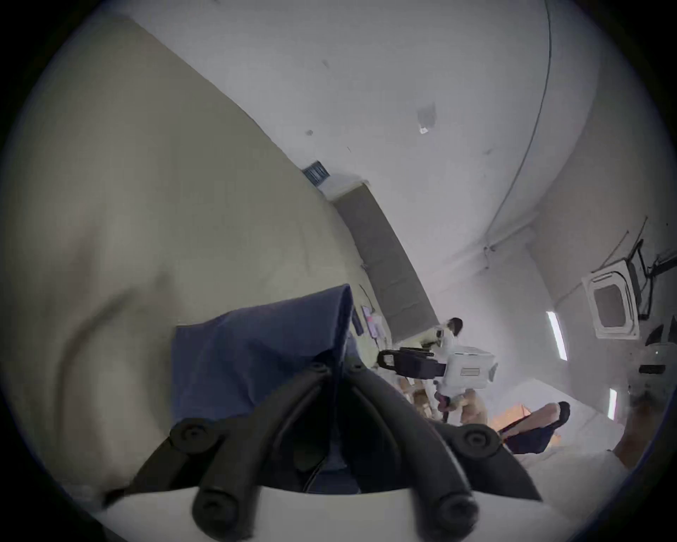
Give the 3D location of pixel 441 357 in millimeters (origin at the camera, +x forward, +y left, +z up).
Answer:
(303, -183, -153)

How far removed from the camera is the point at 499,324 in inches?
154.37

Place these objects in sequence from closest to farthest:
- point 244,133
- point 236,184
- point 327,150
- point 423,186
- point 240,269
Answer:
point 240,269 → point 236,184 → point 244,133 → point 327,150 → point 423,186

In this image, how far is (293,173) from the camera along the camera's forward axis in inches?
36.76

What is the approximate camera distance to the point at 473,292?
14.963 feet

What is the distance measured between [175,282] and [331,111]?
1.173m

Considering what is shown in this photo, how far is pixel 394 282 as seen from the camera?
1140mm

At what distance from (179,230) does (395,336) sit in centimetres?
107.8

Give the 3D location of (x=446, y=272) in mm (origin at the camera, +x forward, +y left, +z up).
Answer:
(4902, -2919, -19)

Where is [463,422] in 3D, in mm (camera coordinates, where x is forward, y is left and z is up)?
(275, -252, -304)

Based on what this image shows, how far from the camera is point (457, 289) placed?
4.762m

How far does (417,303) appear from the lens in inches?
42.00

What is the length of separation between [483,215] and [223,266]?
12.585 feet

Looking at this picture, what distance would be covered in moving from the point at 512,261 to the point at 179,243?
20.656 ft

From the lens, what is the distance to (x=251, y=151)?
0.571 metres

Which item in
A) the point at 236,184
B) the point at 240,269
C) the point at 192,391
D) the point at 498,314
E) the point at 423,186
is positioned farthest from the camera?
the point at 498,314

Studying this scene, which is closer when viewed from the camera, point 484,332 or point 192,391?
point 192,391

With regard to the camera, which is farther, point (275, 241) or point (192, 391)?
point (275, 241)

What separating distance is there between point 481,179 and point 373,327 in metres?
2.301

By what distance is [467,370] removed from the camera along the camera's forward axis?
0.272 m

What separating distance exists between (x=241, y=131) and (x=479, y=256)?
19.308 feet

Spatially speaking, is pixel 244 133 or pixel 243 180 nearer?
pixel 243 180

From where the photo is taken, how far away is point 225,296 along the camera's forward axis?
0.890ft
